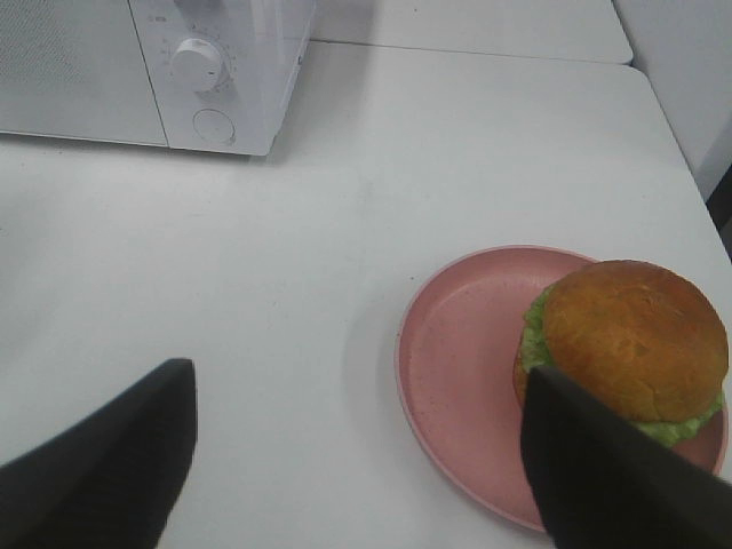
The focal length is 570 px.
**The surface at 87,189 is how far from the camera?**
Approximately 19.4 inches.

**From this vantage point, how far off is the burger near 636,337?**
Looks like 11.8 inches.

**Camera-to-pink plate near 456,353 range?**
Looks like 15.3 inches.

**How far away does the surface at 315,50 sit from the point where this was shot?**
I'd say 25.5 inches.

**How distant is the burger near 636,337 from the pink plate near 456,353?**
Around 4.8 inches, point to point.

